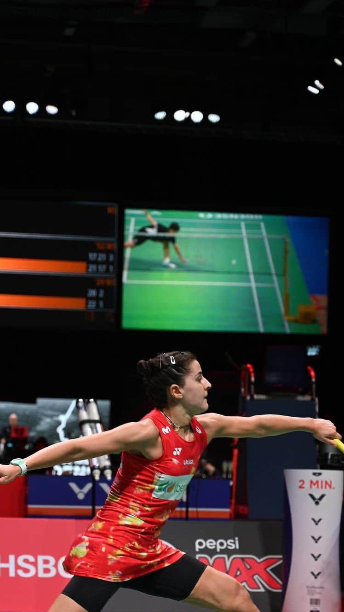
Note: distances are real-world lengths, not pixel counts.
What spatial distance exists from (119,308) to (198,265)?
1477 millimetres

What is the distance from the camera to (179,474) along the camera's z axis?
4854mm

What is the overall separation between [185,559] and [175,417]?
674 millimetres

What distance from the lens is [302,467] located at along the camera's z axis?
12.3m

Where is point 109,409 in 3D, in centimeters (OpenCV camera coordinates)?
(-113, 186, 1933)

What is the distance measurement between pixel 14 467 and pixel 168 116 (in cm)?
1401

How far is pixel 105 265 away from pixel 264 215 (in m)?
2.89

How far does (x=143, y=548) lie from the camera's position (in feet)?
15.7

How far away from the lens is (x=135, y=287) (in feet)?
58.0

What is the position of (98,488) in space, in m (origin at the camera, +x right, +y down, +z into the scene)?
(-0.92, 2.27, 13.27)

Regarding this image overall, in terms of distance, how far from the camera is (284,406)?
1237 centimetres

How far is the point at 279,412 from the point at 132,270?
5905 millimetres

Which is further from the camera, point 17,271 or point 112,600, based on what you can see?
point 17,271

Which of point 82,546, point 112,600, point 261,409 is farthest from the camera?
point 261,409

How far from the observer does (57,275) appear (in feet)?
56.0

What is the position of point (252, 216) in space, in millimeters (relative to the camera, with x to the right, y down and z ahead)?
(1348, -1496, 18092)

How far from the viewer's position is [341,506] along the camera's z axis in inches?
381

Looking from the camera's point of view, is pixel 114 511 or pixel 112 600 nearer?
pixel 114 511

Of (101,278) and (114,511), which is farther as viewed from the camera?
(101,278)

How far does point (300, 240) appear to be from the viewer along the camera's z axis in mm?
18142

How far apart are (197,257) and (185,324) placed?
3.71 feet

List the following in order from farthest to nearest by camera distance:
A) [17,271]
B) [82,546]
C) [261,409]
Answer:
[17,271] > [261,409] > [82,546]

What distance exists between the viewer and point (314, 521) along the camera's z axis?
371 inches
